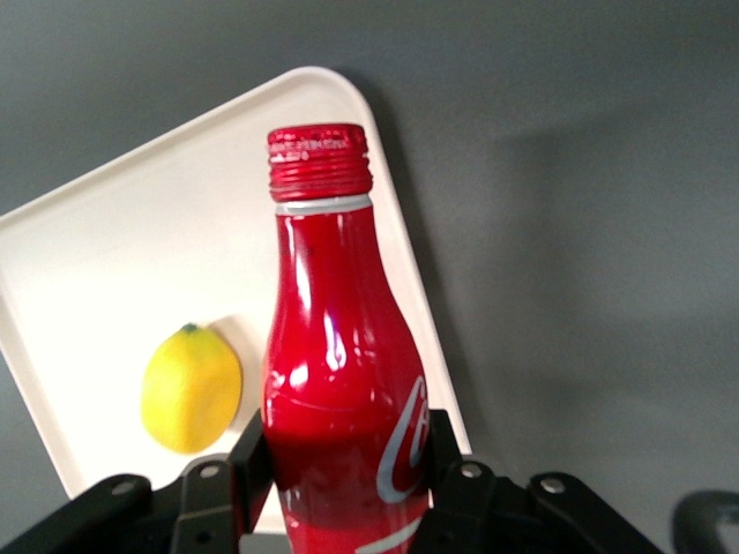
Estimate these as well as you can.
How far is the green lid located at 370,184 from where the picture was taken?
I don't see any green lid in this image.

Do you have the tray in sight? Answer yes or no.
Yes.

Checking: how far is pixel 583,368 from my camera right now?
21.3 centimetres.

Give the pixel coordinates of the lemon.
191,388

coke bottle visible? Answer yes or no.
Yes.

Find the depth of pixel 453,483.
10.1 centimetres.

